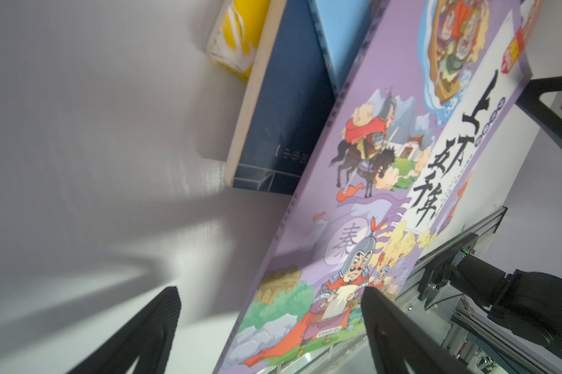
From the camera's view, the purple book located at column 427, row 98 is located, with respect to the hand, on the right.
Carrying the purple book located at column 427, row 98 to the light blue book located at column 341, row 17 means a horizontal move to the left in the frame.
